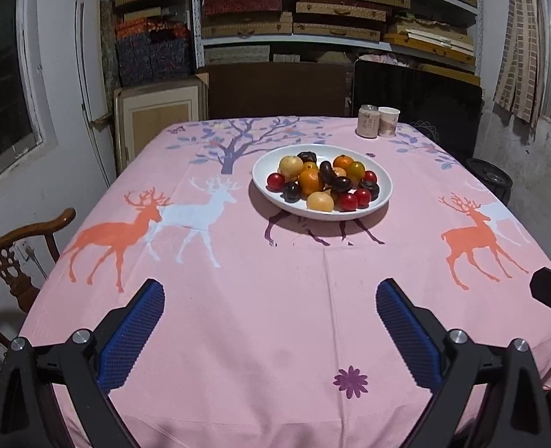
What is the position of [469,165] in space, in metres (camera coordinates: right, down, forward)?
(1.246, -0.353, 1.296)

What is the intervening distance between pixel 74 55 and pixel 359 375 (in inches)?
69.81

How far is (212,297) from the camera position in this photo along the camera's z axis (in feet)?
0.958

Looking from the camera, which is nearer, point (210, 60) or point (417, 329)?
point (417, 329)

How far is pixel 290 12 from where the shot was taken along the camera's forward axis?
3.676ft

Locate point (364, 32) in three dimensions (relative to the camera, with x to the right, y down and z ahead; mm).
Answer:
(541, -1124, 1171)

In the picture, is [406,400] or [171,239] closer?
[406,400]

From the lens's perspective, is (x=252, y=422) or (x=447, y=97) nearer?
(x=252, y=422)

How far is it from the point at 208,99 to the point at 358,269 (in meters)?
1.441

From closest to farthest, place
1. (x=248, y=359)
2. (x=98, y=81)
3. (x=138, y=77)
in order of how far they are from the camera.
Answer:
1. (x=248, y=359)
2. (x=98, y=81)
3. (x=138, y=77)

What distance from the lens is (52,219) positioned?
0.994 m

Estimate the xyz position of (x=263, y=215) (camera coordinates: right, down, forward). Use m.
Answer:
(-0.019, -0.014, 0.421)

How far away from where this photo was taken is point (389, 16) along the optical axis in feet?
3.827

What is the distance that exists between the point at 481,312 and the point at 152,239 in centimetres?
47.9

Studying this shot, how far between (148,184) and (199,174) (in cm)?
10.9

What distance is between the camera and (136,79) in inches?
54.60

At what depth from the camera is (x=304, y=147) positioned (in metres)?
0.557

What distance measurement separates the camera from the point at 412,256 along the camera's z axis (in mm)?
344

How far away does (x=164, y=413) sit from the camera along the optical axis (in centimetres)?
17.5

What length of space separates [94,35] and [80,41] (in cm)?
13.1

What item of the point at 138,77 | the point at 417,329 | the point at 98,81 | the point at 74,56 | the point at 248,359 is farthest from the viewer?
the point at 138,77

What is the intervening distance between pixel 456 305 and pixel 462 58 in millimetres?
1805

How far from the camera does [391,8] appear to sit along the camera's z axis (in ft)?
3.626
